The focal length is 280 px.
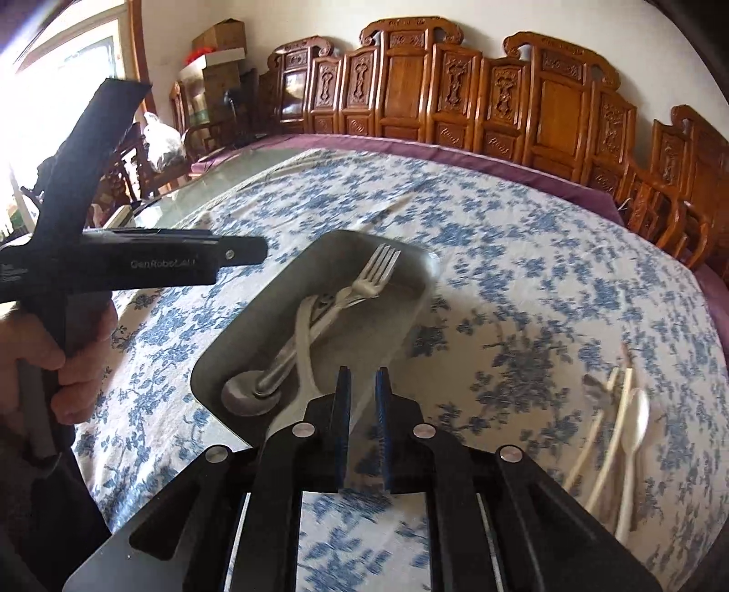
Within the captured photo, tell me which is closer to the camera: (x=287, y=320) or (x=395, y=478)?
(x=395, y=478)

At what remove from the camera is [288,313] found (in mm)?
258

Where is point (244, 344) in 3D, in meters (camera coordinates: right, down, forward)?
(-0.097, 0.031, 0.216)

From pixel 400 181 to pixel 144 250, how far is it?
483 millimetres

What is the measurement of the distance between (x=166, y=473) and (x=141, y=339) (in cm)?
17.8

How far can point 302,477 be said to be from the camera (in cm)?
6.3

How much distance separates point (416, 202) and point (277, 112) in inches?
61.93

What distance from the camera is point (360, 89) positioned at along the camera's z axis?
1095 millimetres

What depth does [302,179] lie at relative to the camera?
0.530 meters

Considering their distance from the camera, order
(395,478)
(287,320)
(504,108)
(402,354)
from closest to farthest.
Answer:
(395,478) < (402,354) < (287,320) < (504,108)

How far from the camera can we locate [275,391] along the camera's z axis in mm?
206

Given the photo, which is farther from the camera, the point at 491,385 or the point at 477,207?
the point at 477,207

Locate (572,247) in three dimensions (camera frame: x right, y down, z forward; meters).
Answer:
(0.320, -0.091, 0.333)

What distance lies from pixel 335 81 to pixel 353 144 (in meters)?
0.492

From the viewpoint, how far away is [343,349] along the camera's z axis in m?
0.243

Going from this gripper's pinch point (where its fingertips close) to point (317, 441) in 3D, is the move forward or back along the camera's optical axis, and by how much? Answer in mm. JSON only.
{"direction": "back", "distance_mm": 54}

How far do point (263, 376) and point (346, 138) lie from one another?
1300mm

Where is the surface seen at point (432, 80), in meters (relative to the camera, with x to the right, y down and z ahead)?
(0.308, -1.003, 0.910)

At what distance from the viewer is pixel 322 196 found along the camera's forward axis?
0.456 m

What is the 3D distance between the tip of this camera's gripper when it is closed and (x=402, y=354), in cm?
11.2

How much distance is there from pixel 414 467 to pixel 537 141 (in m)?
1.249

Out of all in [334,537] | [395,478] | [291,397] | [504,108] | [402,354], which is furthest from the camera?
[504,108]

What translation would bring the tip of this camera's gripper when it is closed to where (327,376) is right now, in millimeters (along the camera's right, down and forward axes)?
(-30, 21, 96)

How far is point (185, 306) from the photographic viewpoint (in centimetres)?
29.5

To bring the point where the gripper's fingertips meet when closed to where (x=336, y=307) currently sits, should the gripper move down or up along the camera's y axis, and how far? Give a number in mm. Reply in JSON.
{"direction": "up", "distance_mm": 36}

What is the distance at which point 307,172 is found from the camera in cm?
55.6

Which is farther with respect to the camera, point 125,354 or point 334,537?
point 125,354
